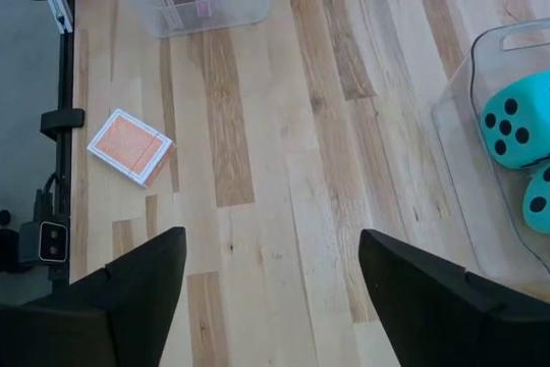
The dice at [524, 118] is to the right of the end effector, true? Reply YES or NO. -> YES
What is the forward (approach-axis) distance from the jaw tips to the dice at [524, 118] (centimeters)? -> ~23.4 cm
